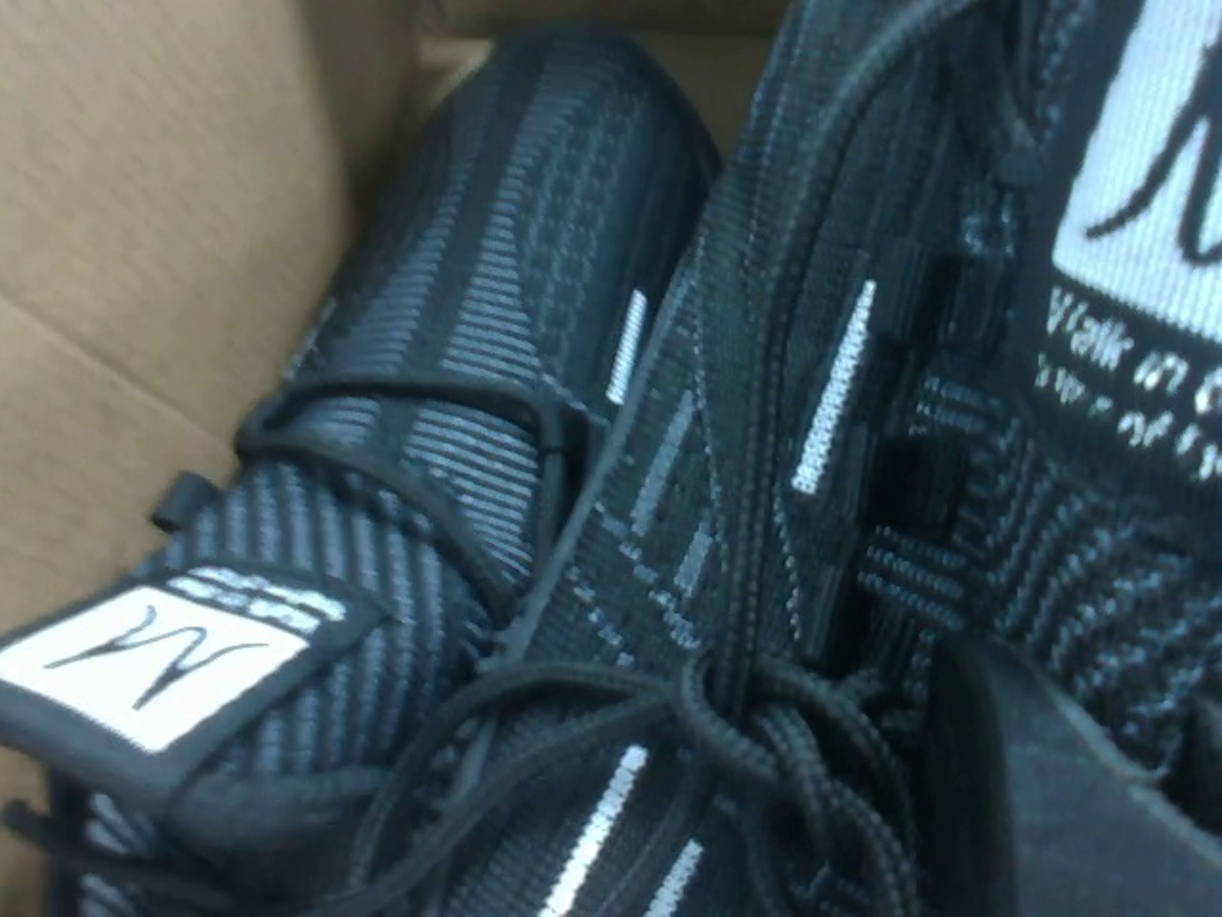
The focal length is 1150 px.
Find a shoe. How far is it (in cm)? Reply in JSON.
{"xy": [231, 696], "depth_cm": 13.4}
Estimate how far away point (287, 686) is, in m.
0.140
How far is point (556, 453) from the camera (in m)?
0.186
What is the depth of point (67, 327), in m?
0.188
